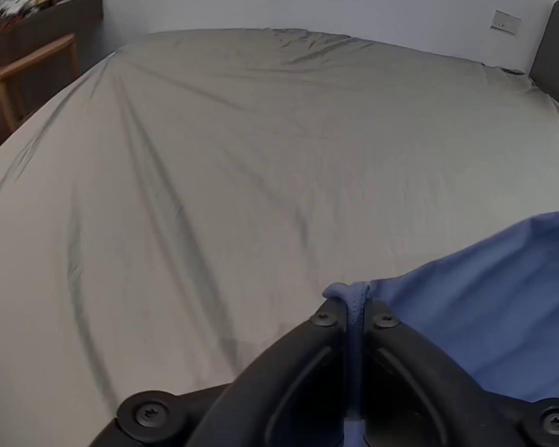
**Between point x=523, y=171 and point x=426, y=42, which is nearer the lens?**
point x=523, y=171

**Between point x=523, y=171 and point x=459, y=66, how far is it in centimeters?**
78.3 cm

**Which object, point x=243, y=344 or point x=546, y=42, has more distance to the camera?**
point x=546, y=42

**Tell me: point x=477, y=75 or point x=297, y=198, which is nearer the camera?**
point x=297, y=198

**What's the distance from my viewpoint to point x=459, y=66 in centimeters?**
90.0 cm

